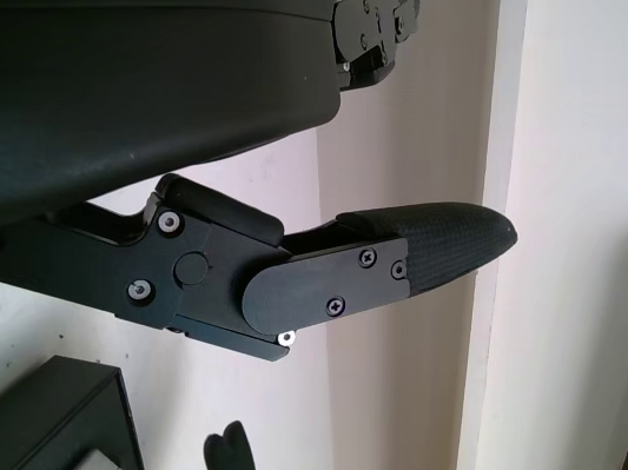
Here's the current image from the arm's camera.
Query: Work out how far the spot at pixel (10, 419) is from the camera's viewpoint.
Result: 13.4 cm.
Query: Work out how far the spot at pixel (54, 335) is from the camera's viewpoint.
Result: 16.5 cm.
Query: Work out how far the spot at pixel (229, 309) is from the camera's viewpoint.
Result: 8.5 cm.
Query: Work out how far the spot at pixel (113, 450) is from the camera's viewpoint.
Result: 15.5 cm.
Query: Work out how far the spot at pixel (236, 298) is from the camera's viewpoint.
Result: 8.5 cm.
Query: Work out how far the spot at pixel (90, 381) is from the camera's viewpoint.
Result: 14.7 cm.
